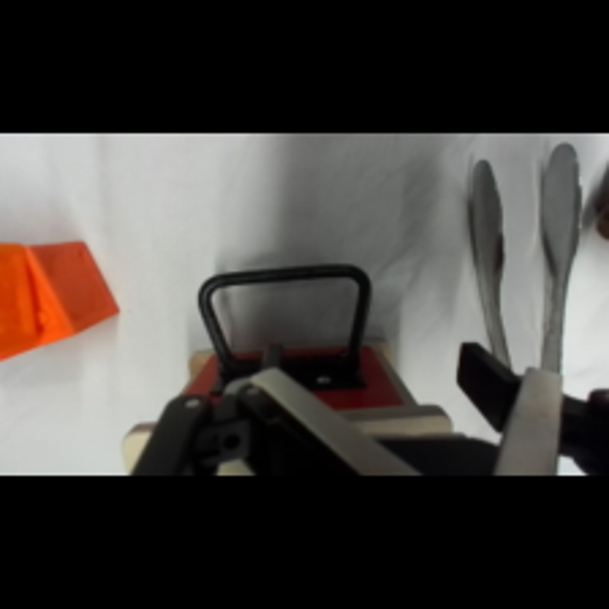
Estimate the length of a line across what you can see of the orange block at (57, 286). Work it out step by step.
Actual size ≈ 5.8 cm
Edges: (56, 246), (60, 338)
Size in the image = sqrt((60 - 56)^2 + (338 - 246)^2) = 92 px
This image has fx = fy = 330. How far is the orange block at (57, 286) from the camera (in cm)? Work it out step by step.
Depth = focal length * actual size / size in the image = 330 * 5.8 / 92 = 20.8 cm
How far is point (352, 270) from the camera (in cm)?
21.2
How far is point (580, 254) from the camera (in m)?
0.247
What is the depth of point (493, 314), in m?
0.245
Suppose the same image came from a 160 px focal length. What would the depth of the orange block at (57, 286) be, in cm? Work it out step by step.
Depth = focal length * actual size / size in the image = 160 * 5.8 / 92 = 10.1 cm
